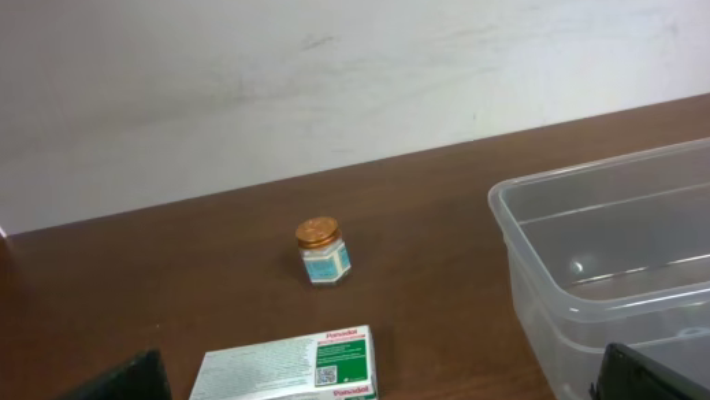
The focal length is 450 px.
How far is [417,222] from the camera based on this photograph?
18.40 inches

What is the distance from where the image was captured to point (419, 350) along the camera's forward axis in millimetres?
318

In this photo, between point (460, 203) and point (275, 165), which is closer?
point (460, 203)

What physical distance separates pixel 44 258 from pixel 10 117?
196 millimetres

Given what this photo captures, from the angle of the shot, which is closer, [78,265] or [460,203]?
[460,203]

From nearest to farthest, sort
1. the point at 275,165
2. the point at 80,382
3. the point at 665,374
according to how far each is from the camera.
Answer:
the point at 665,374 < the point at 80,382 < the point at 275,165

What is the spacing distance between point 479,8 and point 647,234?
36.3 centimetres

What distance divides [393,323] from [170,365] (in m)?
0.185

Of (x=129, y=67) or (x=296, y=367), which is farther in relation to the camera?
(x=129, y=67)

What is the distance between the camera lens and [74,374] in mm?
384

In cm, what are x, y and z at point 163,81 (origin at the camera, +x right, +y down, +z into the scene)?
(-24.7, -15.3, 59.9)

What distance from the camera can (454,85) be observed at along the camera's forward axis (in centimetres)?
59.1

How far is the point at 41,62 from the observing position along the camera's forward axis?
0.592 m

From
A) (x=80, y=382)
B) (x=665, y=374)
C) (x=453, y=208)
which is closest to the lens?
(x=665, y=374)

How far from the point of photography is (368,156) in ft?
2.095

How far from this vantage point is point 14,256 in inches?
24.53

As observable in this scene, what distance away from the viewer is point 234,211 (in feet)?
1.941

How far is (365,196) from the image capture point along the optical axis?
54.4cm

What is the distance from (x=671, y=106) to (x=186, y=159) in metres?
0.675

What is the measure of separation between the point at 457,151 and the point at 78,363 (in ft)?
1.570

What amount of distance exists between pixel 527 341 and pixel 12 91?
685 millimetres

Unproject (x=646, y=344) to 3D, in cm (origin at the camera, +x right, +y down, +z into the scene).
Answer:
(13.2, 6.5, 18.8)

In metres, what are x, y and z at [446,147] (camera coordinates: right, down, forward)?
(0.129, -0.073, 0.618)
